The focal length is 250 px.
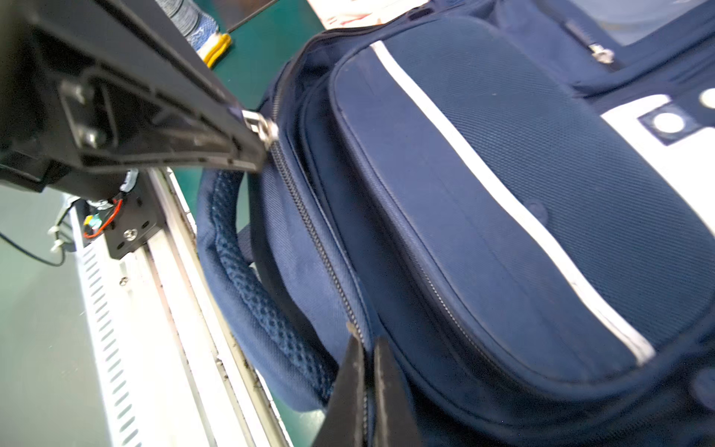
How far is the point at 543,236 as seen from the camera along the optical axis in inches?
4.88

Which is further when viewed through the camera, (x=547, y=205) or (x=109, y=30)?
(x=547, y=205)

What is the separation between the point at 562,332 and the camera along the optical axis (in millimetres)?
109

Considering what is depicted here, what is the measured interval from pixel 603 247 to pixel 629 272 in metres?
0.014

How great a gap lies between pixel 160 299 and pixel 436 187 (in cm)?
30.6

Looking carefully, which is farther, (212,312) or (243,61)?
(243,61)

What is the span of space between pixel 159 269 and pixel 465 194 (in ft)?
1.074

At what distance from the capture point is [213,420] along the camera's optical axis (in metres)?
0.219

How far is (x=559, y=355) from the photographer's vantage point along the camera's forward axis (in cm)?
10.6

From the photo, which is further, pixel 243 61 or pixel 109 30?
pixel 243 61

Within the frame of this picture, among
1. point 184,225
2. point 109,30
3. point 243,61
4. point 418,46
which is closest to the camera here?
point 109,30

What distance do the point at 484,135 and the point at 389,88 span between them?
0.064 m

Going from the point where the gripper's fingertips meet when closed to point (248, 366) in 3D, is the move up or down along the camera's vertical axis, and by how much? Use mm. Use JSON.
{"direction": "down", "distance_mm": 76}

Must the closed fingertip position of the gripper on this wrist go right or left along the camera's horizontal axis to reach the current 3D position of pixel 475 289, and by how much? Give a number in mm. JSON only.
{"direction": "right", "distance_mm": 50}

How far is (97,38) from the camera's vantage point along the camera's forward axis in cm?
8.1

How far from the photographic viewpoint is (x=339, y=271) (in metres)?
0.098

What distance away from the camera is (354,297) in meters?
0.094

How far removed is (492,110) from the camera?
15.3 centimetres

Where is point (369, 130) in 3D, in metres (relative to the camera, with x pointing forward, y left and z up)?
(0.147, -0.008, 0.048)

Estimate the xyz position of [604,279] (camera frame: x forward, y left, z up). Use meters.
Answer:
(0.118, -0.118, -0.027)

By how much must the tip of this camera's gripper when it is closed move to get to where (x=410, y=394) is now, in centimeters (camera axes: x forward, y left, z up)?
(2.2, -2.1, -2.6)

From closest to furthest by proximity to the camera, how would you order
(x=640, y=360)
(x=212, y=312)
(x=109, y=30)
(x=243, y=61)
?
(x=109, y=30)
(x=640, y=360)
(x=212, y=312)
(x=243, y=61)

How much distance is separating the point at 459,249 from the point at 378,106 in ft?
0.305

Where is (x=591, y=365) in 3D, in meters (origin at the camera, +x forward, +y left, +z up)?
(0.105, -0.099, -0.058)

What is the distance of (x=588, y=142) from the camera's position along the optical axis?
14.7 cm

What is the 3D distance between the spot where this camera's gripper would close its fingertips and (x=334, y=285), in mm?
30

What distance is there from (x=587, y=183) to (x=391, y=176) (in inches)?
4.22
